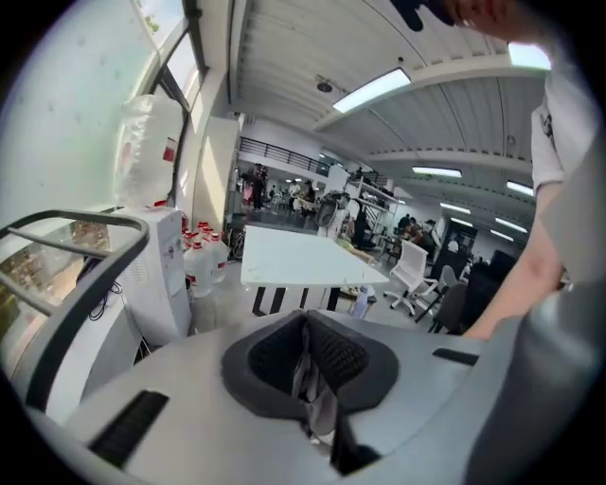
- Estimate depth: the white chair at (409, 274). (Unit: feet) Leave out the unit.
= 5.0
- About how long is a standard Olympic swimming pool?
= 50 metres
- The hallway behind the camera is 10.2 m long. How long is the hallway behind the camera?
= 10.2 m
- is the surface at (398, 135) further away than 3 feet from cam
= yes
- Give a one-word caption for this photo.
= Workspace
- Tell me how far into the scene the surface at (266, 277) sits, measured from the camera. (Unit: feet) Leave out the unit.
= 1.5
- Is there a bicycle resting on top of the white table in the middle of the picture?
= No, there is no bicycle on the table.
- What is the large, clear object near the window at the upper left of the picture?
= A big plastic water bottle
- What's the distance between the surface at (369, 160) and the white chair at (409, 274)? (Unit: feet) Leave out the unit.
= 12.2
